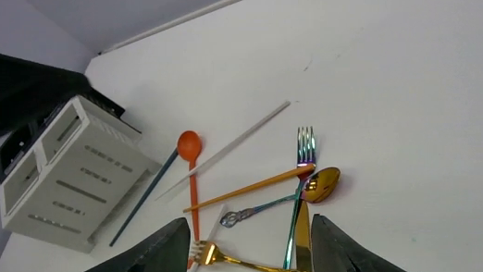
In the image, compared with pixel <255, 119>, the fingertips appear lower.
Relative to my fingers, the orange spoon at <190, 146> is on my left.
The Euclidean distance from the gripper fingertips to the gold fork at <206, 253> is 280 millimeters.
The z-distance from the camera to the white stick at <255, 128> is 487 millimeters.
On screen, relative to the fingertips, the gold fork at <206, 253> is lower.
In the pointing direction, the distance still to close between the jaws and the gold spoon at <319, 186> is 152 millimeters.
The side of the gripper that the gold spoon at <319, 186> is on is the right.
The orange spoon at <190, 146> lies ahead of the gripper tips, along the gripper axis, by 286 millimeters.
